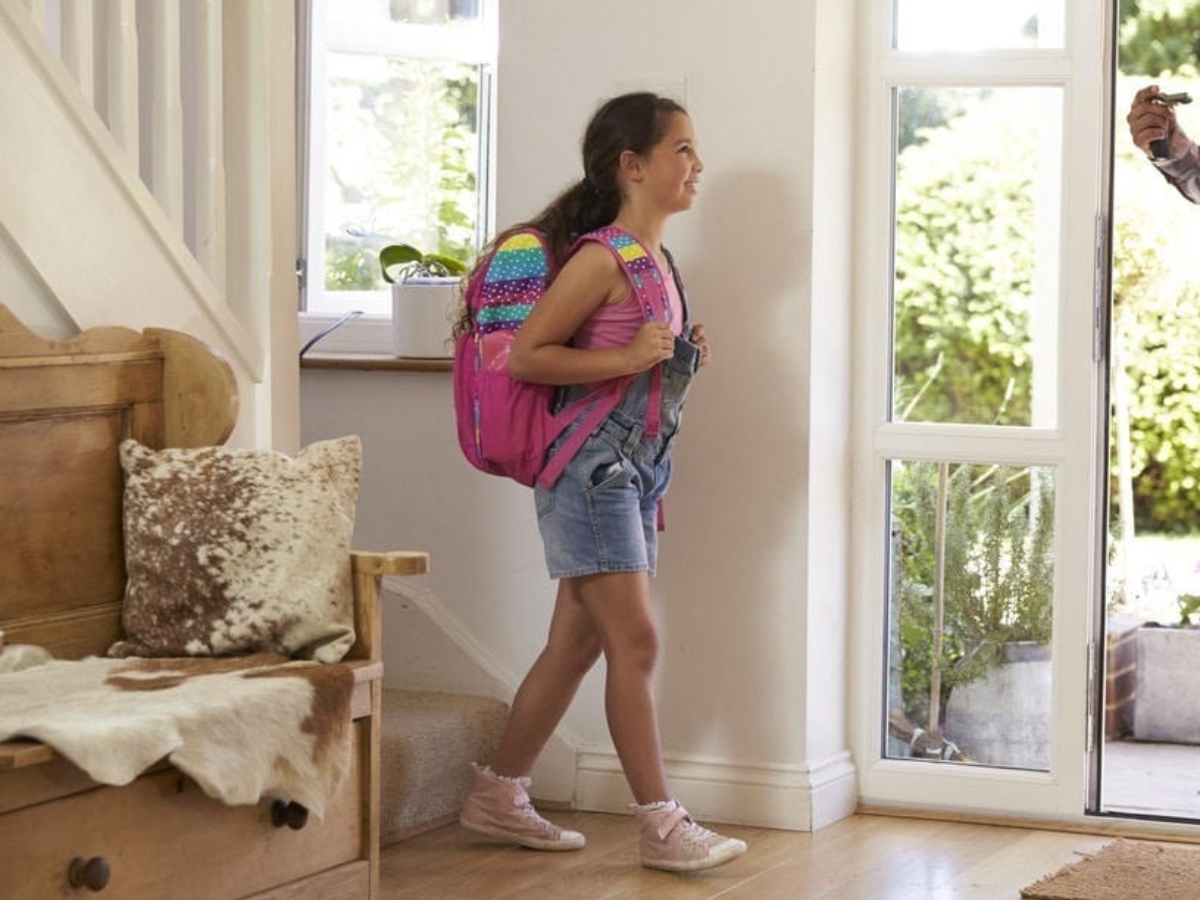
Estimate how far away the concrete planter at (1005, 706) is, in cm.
395.5
